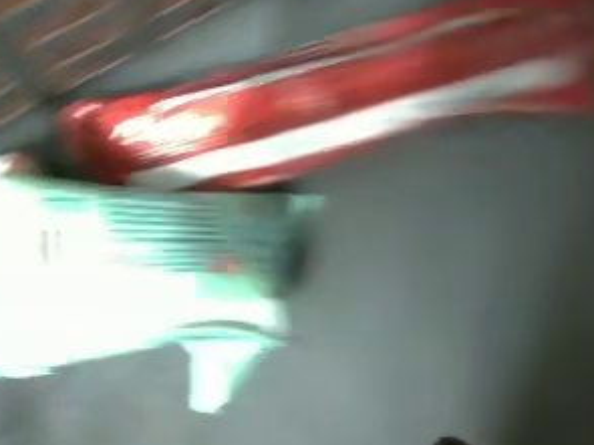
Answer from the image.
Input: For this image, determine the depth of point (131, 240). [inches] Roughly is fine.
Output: 7 in
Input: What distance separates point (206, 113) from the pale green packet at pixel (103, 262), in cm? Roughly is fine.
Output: 6 cm
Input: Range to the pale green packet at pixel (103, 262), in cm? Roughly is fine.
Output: 18 cm
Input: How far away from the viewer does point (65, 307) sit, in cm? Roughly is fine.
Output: 18 cm
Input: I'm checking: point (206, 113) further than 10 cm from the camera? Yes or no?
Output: yes
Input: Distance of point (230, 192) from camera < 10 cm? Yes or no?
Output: no
